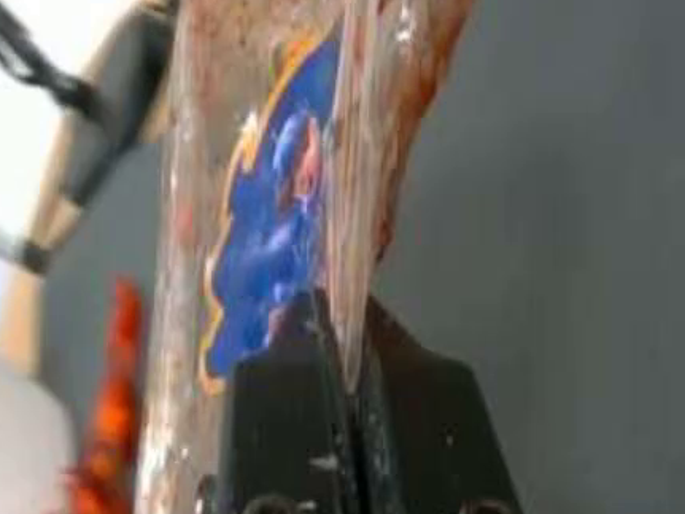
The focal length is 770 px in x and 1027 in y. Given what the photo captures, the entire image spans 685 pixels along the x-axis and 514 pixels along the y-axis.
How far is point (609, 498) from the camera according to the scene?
22.8 cm

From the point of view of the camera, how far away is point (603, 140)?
27.8 cm

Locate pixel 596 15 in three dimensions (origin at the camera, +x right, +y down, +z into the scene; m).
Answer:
(0.093, -0.067, 0.302)

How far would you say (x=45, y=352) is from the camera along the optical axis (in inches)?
26.33

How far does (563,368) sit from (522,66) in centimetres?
10.7

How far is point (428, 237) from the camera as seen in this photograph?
330mm

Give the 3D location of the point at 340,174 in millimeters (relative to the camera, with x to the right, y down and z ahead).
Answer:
(-1, -11, 139)

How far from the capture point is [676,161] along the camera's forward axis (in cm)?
25.3

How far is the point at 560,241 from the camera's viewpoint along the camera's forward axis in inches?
10.88

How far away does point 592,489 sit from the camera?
0.233 metres

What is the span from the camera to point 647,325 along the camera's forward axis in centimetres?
24.0

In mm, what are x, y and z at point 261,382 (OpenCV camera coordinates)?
(-13, 15, 117)

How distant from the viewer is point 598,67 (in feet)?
0.956

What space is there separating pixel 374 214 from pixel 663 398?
0.132 m
